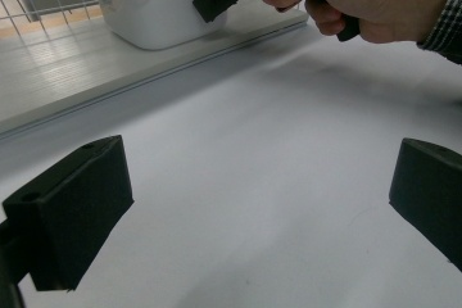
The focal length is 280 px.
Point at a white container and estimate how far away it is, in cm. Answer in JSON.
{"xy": [157, 23], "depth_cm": 25.8}
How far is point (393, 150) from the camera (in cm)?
21.4
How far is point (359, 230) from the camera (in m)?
0.16
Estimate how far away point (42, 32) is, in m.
0.31
